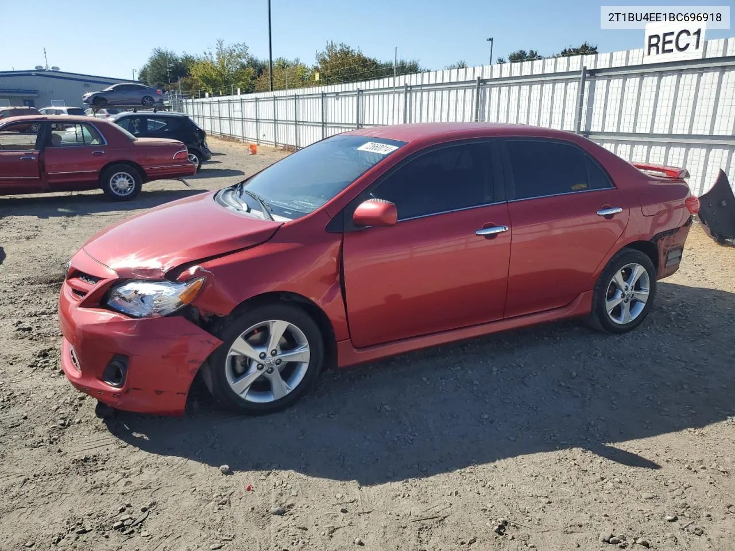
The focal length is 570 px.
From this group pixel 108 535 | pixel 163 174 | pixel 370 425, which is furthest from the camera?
pixel 163 174

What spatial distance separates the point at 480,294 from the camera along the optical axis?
3930 mm

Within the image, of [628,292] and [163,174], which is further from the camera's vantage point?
[163,174]

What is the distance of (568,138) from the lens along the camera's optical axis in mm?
4422

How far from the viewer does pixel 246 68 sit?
189ft

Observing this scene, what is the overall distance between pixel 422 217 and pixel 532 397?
1.39m

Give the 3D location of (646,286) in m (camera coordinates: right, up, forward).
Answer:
(2.32, -0.09, 4.73)

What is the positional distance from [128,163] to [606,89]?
881 centimetres

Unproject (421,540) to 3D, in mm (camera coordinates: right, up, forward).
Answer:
(236, -1165, 2502)

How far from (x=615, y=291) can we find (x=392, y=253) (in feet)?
7.18

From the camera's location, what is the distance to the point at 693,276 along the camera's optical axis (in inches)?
251

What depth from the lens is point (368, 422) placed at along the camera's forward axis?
134 inches

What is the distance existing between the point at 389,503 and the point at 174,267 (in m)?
1.67

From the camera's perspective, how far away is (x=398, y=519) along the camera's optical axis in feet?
8.63

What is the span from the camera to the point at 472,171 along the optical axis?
3979 millimetres

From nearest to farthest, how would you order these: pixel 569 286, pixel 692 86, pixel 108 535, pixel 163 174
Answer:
pixel 108 535 → pixel 569 286 → pixel 692 86 → pixel 163 174

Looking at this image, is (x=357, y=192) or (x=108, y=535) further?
(x=357, y=192)

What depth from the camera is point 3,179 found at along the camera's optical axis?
986cm

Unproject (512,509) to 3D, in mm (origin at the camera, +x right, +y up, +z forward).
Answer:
(688, -1112, 2699)

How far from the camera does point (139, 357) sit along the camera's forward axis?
3000 mm

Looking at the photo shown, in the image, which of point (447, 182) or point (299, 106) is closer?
point (447, 182)

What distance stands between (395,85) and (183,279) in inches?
549

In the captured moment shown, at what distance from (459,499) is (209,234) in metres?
2.02
